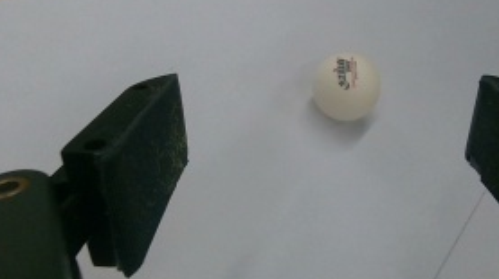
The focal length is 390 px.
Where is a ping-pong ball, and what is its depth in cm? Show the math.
Position in the image: (346, 83)
Endpoints: (314, 87), (379, 87)
Apparent span = 379 - 314 = 65 px
Physical span ≈ 3.7 cm
Depth = focal length · physical span / apparent span = 390 · 3.7 / 65 = 22.2 cm
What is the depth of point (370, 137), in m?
0.240
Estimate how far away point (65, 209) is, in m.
0.070
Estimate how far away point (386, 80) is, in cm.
27.2
